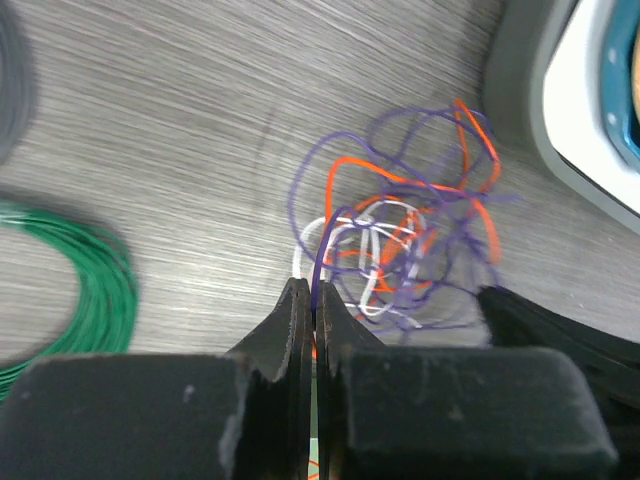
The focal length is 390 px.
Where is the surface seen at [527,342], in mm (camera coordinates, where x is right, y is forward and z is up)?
(109, 206, -53)

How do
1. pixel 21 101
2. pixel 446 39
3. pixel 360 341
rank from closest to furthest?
pixel 360 341, pixel 21 101, pixel 446 39

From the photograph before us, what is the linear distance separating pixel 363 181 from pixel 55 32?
6.67 inches

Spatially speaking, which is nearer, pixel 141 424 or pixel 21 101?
pixel 141 424

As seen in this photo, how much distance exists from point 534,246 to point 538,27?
6.98 inches

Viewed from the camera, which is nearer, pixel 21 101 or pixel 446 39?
pixel 21 101

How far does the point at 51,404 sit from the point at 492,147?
0.28m

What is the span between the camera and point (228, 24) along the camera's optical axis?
0.628 ft

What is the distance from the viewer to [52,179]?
0.19m

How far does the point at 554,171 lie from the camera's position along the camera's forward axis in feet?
0.68

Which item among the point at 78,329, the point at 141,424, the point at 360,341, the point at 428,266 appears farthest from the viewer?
the point at 428,266

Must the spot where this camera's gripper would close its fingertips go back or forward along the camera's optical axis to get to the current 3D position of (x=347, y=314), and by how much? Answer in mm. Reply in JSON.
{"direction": "back", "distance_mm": 43}

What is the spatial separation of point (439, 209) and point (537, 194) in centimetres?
8.7

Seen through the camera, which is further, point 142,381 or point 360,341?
point 360,341

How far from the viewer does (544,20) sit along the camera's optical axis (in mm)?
181

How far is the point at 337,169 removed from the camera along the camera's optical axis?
23.5 centimetres

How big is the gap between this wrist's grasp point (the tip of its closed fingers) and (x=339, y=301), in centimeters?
3.3

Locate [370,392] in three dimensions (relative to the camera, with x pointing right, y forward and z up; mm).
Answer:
(4, 34, -13)

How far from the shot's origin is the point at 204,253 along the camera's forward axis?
0.740ft

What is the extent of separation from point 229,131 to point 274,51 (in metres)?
0.05

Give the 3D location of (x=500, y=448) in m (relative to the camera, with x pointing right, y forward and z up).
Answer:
(0.014, 0.029, -0.016)

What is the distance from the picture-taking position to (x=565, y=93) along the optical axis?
228 millimetres

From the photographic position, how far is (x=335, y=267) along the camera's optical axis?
0.26m

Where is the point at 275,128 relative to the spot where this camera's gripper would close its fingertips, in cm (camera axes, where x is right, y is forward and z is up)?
(-2.2, 6.6, 8.1)

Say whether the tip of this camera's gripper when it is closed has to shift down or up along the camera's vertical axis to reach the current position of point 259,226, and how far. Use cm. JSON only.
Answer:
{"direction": "up", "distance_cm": 2.7}

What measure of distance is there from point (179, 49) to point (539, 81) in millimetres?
174

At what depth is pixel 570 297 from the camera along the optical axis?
1.139ft
